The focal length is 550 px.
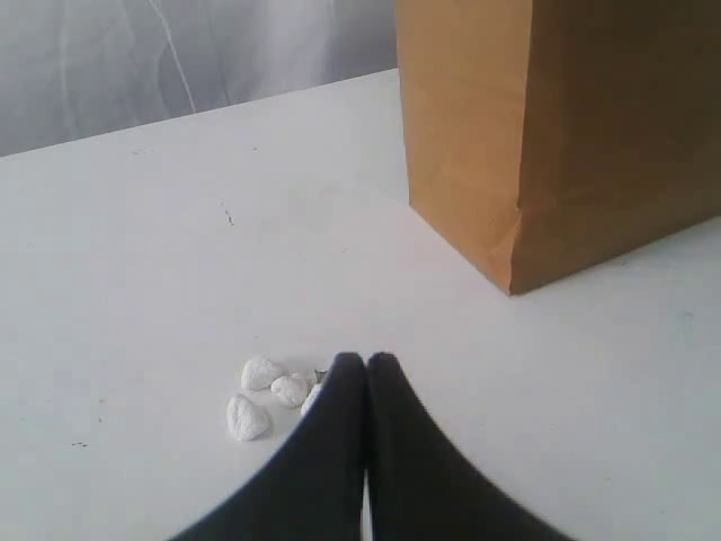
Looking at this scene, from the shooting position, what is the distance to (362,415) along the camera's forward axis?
90 millimetres

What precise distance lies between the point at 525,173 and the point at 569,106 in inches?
1.61

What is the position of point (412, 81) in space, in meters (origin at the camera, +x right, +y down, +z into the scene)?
(0.038, -0.116, 0.395)

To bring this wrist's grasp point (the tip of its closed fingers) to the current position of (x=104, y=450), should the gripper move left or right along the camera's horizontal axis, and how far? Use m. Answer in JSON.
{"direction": "left", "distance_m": 0.136}

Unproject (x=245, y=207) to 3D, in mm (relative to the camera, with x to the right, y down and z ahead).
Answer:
(-101, -34, 493)

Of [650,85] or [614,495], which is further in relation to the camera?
[650,85]

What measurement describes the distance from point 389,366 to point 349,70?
29.60 inches

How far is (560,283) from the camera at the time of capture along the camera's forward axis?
0.37 meters

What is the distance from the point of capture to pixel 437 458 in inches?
3.04

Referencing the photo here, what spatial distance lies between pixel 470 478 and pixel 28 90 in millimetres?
777

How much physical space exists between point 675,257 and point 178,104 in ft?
2.04

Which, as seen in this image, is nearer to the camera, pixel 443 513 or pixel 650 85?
pixel 443 513

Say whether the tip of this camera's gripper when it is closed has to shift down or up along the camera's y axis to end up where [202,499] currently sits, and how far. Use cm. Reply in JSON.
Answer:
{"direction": "down", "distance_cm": 9.0}

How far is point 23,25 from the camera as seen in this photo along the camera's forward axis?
0.66 metres

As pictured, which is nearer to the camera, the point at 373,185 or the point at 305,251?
the point at 305,251

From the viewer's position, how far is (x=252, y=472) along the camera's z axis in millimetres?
276

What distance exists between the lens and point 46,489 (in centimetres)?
28.0

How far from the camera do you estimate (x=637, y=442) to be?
0.889 feet

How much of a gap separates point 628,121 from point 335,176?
10.75 inches

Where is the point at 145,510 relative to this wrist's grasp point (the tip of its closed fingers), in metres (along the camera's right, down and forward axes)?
(-0.103, 0.093, 0.146)

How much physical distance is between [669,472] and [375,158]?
14.66 inches

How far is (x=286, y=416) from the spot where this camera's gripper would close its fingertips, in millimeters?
197

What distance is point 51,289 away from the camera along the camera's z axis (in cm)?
41.9

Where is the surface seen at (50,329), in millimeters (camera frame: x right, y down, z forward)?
(-210, 57, 381)

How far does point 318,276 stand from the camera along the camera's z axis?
401 mm

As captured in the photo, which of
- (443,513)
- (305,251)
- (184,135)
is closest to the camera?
(443,513)

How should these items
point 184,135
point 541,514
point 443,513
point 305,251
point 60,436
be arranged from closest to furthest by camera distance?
point 443,513 → point 541,514 → point 60,436 → point 305,251 → point 184,135
